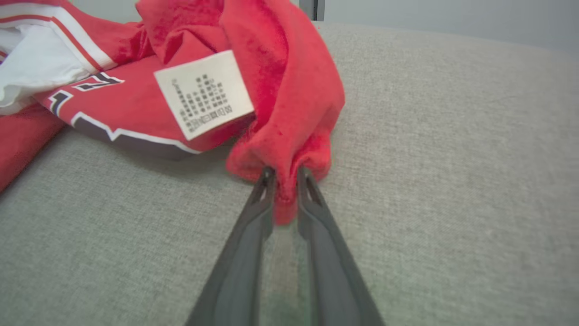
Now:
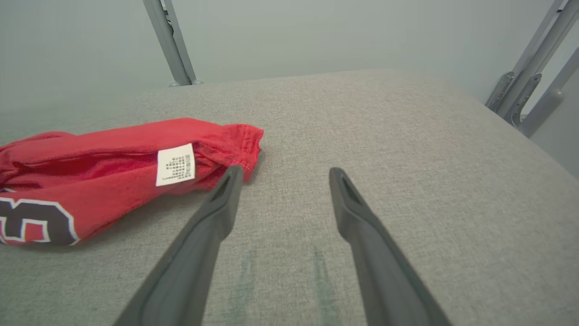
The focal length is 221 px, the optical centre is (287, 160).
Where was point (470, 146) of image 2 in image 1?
out of view
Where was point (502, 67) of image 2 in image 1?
out of view
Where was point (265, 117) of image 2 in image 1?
[487, 89]
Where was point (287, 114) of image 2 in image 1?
[521, 95]
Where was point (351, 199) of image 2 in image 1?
on the gripper
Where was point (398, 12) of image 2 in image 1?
out of view
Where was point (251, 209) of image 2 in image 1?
[515, 249]
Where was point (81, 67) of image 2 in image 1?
out of view
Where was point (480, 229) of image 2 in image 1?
out of view
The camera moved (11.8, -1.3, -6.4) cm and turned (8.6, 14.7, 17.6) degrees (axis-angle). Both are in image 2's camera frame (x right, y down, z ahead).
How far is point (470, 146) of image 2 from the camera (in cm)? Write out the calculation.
Same point in image 1: out of view, so can't triangulate
Estimated depth ≈ 22.8 cm
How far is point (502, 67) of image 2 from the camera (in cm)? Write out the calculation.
Same point in image 1: out of view, so can't triangulate
Estimated depth ≈ 67.3 cm
